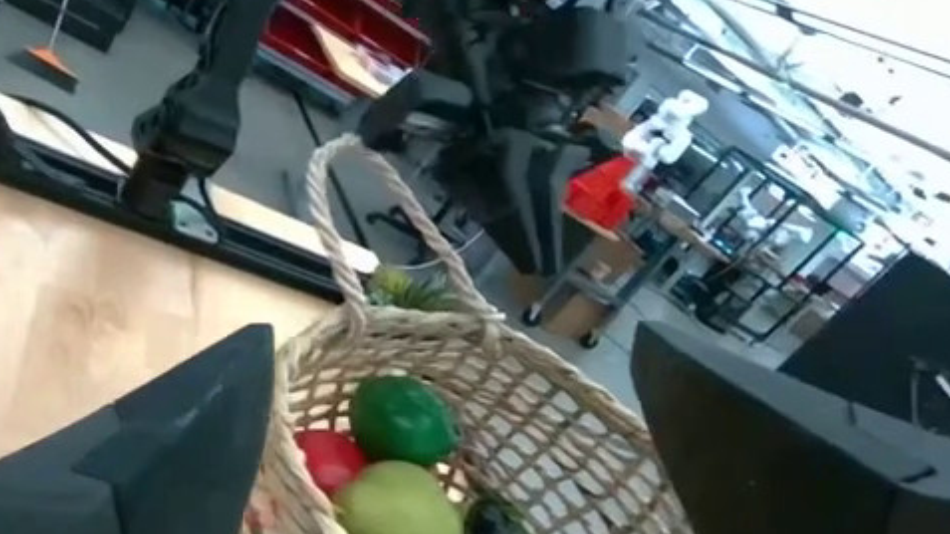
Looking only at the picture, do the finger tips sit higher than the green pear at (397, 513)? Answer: yes
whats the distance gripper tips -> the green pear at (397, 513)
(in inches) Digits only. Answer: 12.0
